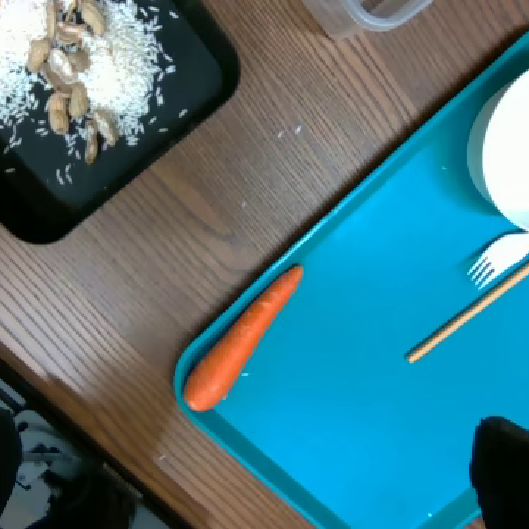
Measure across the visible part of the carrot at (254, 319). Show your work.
True size ≈ 12.9 cm
Edge pixels: (192, 407), (290, 269)
Apparent size = √((290 - 192)² + (407 - 269)²) = 169 px
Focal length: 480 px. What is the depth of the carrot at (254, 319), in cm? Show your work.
Depth = focal length · true size / apparent size = 480 · 12.9 / 169 = 36.6 cm
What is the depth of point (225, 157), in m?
0.344
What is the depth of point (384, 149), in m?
0.350
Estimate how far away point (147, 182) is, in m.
0.345
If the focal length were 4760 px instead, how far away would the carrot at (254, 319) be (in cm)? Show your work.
Depth = focal length · true size / apparent size = 4760 · 12.9 / 169 = 363.3 cm
